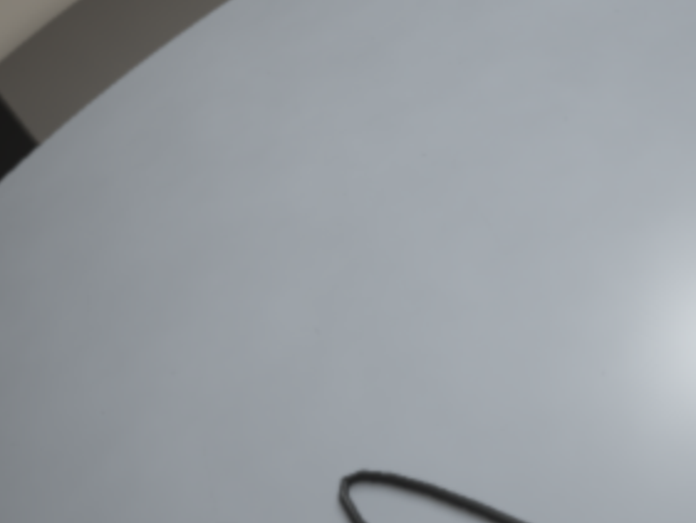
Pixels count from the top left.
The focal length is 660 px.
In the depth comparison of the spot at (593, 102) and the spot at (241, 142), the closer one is the spot at (593, 102).
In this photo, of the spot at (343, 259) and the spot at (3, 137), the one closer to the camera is the spot at (343, 259).
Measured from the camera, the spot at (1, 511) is 28.3 cm away.
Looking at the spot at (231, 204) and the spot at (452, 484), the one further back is the spot at (231, 204).
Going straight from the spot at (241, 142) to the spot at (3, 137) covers 190.5 cm.
